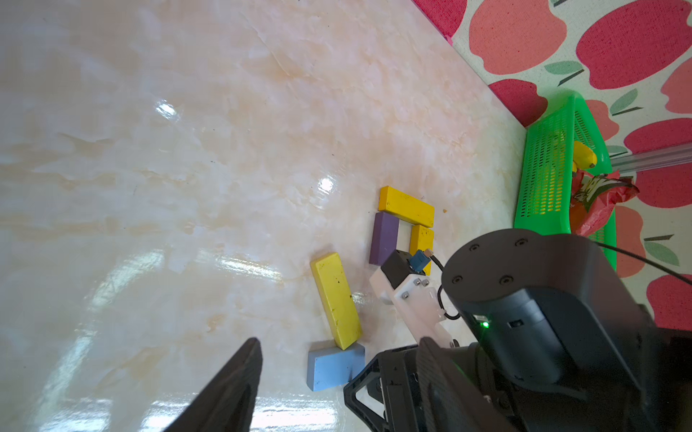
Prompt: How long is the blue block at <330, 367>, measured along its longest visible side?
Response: approx. 0.059 m

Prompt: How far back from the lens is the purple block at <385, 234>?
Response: approx. 0.293 m

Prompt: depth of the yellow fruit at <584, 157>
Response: approx. 0.472 m

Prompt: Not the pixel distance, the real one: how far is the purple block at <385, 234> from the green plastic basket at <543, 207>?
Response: approx. 0.370 m

